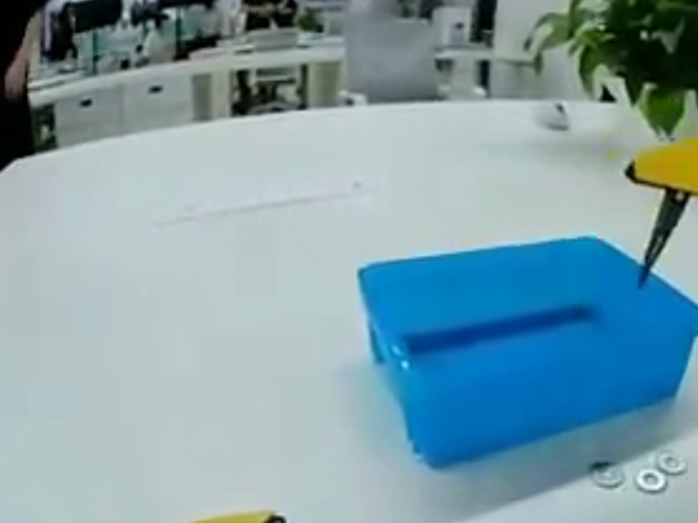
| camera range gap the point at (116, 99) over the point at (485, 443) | 2137 mm |
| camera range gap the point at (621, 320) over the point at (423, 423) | 83 mm |
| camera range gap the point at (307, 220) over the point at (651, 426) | 297 mm |
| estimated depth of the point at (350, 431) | 265 mm |
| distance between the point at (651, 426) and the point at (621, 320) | 87 mm |
